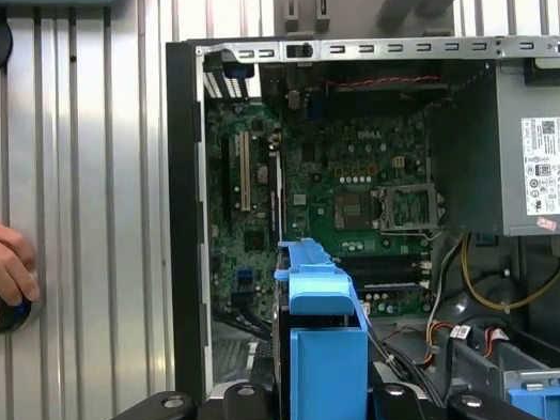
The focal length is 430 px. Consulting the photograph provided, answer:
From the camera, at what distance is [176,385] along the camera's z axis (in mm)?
311

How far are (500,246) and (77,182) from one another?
49.4 centimetres

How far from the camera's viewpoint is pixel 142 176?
48.8 cm

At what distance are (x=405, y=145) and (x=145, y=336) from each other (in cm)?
36.4

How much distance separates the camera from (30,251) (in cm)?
47.4

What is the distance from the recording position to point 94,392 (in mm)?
485

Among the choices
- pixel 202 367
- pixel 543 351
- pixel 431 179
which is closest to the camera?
pixel 202 367

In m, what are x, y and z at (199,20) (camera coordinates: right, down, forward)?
(-0.094, -0.221, 0.490)

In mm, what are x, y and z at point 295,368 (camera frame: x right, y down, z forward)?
(4, 40, 108)

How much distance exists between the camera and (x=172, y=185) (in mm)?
312

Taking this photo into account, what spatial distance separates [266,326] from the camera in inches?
15.89

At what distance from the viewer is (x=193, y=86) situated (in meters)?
0.314

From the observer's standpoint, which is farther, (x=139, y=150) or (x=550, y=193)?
(x=139, y=150)

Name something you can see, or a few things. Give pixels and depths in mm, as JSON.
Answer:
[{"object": "blue carrier", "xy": [320, 350], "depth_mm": 110}]

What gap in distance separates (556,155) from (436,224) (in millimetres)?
139

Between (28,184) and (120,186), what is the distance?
106 millimetres

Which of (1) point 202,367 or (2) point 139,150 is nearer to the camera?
(1) point 202,367

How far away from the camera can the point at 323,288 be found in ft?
0.376
